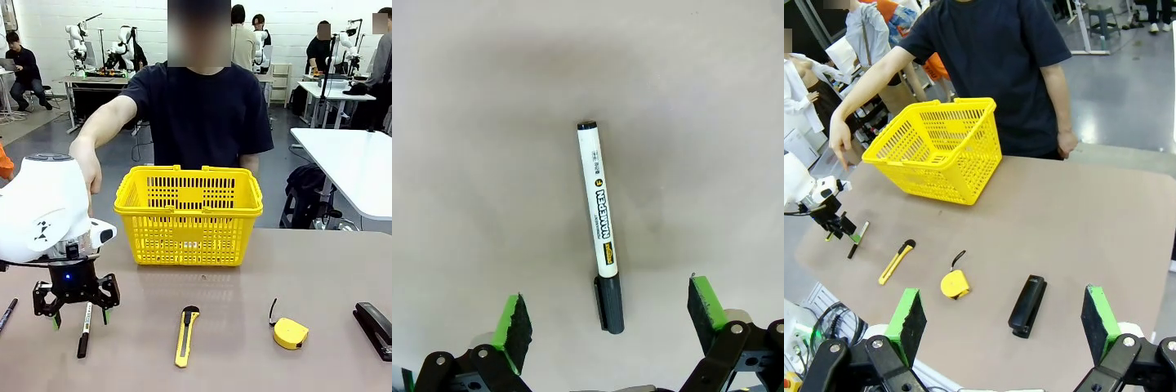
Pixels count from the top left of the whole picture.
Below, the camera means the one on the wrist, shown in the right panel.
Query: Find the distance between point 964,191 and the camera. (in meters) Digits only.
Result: 0.72
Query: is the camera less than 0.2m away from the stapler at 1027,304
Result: nope
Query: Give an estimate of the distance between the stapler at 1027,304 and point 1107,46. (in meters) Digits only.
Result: 3.57
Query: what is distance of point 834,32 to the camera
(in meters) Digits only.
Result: 3.90
